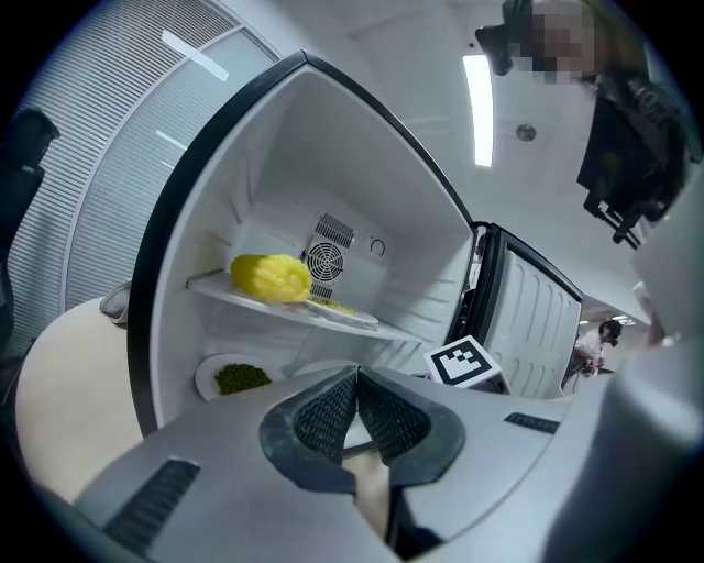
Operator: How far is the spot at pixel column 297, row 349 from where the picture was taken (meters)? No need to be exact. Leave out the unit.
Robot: 0.34
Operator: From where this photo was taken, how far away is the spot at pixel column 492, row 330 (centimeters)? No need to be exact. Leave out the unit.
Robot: 24
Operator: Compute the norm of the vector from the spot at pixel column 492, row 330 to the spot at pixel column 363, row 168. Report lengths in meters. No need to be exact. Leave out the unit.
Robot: 0.35
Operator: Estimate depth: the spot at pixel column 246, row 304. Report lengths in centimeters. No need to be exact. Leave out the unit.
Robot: 14
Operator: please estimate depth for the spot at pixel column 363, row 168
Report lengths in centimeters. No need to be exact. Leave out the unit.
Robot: 22
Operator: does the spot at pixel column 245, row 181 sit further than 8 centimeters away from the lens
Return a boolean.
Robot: True
